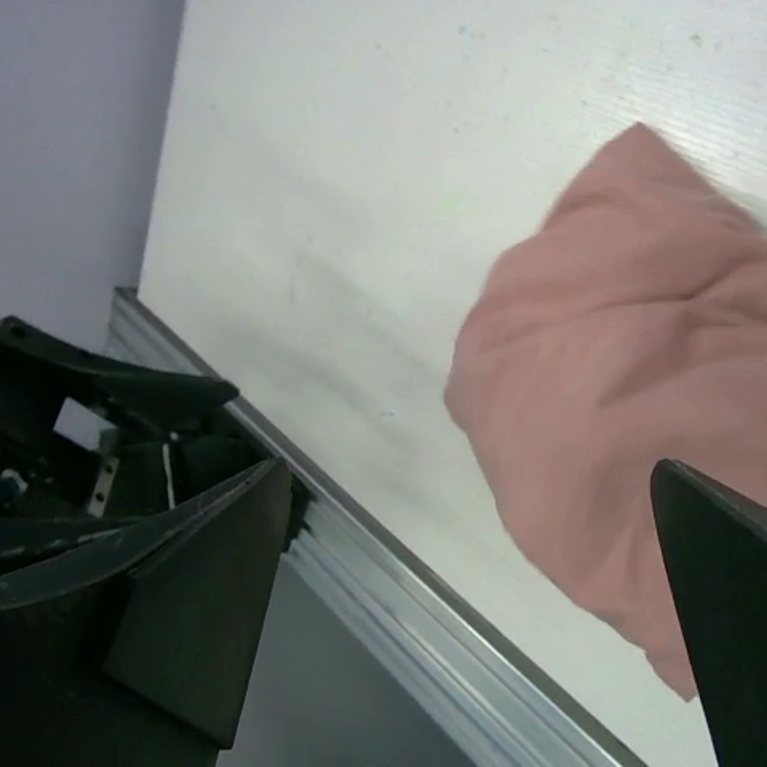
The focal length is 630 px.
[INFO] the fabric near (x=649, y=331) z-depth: 28.1 centimetres
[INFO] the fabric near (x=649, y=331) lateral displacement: Right: 7.9 centimetres
